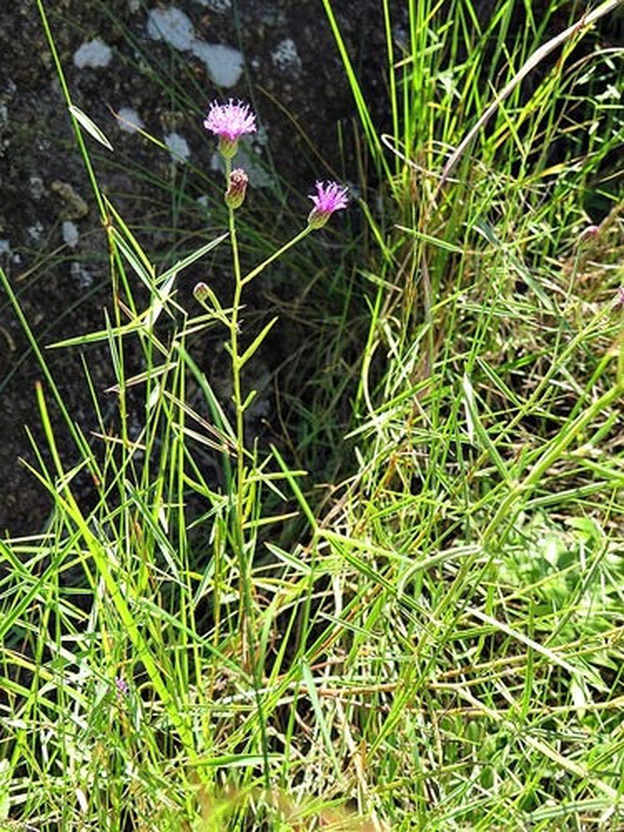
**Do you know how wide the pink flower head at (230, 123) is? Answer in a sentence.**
The pink flower head at (230, 123) is approximately 1.9 centimeters in width.

